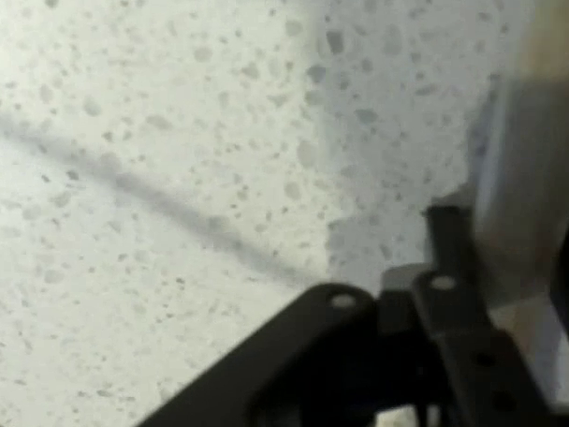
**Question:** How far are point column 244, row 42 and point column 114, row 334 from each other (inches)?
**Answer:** approximately 3.6 in

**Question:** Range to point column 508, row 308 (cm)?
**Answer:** approximately 15.2 cm

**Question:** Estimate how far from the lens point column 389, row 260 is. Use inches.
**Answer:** approximately 6.9 in

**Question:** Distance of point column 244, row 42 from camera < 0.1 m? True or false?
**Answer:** false

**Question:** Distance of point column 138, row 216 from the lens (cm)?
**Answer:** approximately 17.6 cm

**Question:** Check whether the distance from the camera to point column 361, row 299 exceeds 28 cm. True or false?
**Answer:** false

